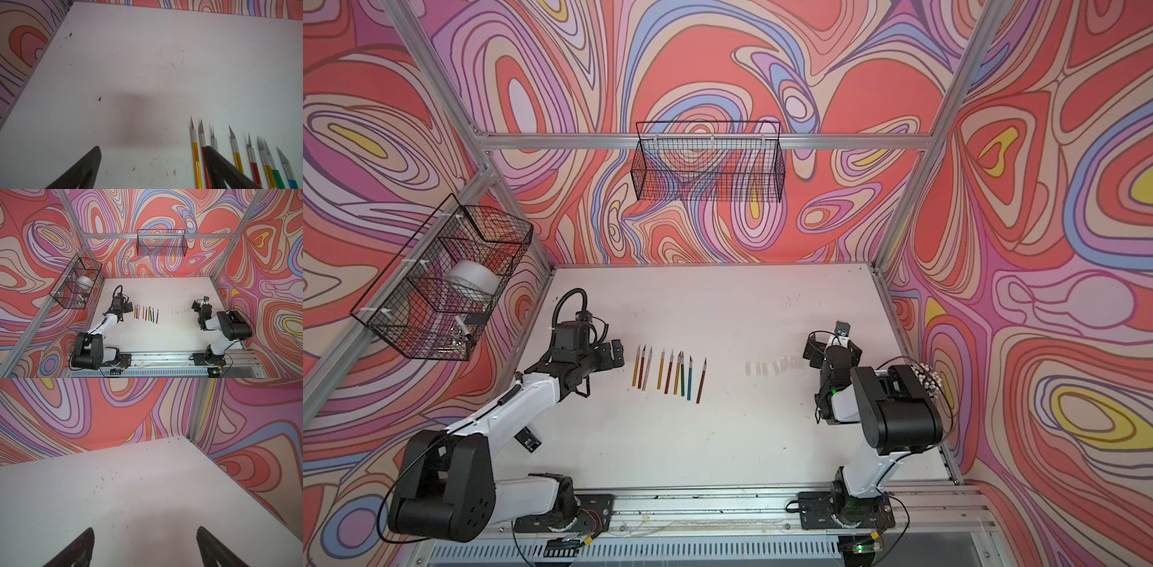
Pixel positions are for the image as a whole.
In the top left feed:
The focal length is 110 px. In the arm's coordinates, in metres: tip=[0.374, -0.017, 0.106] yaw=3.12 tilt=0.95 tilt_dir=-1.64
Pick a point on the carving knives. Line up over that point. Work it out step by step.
Carving knives: at (236, 152)
Where the gripper would land: (148, 151)
Offset right in the picture ≈ 0.147 m
Offset up in the picture ≈ -0.002 m
Picture right, in the arm's axes = (cos(yaw), sin(yaw)) = (cos(3.12), sin(3.12)) = (-1.000, 0.022)
Picture up, in the arm's axes = (-sin(yaw), cos(yaw)) = (-0.022, -1.000)
Move = offset right * picture right + offset up * picture up = 0.147 * (-1.000, 0.022) + (-0.002) * (-0.022, -1.000) = (-0.147, 0.005) m
Target = tip + move = (0.374, -0.017) + (-0.147, 0.005) = (0.227, -0.012) m
Length of the move = sqrt((-0.147)^2 + 0.005^2) = 0.147 m
Already lined up (within 0.02 m)? 0.147 >= 0.02, so no
